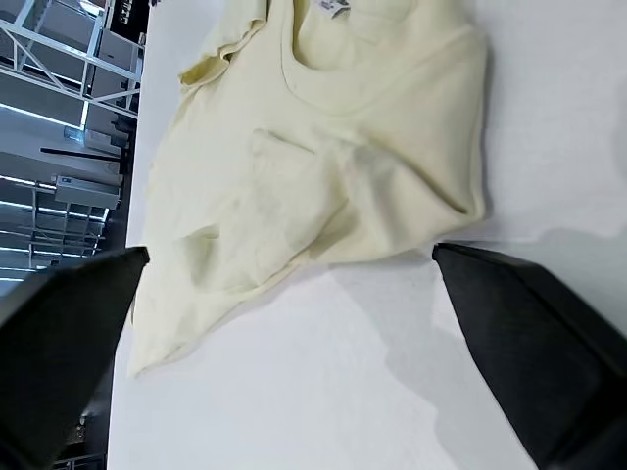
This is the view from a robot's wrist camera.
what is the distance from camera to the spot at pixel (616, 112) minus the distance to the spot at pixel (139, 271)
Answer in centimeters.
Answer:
-2.3 cm
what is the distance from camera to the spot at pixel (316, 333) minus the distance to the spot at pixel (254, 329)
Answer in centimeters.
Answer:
-4.0 cm
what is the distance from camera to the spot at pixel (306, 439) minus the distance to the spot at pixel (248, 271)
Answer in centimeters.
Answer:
-4.3 cm
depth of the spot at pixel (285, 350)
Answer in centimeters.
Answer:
14.9 cm
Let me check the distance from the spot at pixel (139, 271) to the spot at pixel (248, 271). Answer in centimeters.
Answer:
8.2 cm
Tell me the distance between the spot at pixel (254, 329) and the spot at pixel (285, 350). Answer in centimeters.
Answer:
3.2 cm
